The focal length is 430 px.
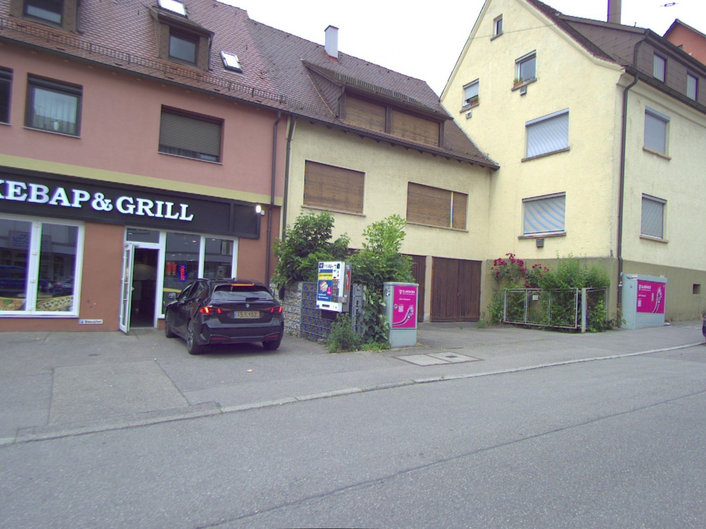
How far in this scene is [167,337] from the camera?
10.1 meters

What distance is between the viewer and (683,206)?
17.3 m

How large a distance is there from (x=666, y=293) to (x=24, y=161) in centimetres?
2051

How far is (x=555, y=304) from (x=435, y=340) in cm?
598

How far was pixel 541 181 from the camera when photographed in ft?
54.0

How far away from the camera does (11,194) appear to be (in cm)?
980

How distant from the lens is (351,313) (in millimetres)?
9280

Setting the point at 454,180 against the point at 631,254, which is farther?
the point at 454,180

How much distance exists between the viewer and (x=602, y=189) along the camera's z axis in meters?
14.6

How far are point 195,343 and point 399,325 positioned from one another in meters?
4.25

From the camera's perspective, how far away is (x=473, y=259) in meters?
18.1

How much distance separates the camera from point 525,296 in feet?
53.8

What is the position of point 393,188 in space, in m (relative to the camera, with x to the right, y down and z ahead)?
(1.46, -2.66, 15.95)

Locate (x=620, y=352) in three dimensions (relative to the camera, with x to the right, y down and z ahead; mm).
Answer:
(5895, 1878, 9887)

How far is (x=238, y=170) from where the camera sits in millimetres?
12607

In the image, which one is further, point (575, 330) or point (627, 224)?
point (627, 224)

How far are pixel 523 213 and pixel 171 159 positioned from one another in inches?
505

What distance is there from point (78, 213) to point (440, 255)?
484 inches

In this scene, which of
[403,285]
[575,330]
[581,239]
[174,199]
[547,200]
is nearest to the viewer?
[403,285]

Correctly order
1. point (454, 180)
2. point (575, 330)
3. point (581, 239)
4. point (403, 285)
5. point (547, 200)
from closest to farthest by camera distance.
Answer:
point (403, 285), point (575, 330), point (581, 239), point (547, 200), point (454, 180)

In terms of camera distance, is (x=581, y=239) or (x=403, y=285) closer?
(x=403, y=285)

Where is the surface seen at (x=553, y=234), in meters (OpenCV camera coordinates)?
(7.17, -1.03, 15.95)

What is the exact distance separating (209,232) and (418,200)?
805cm
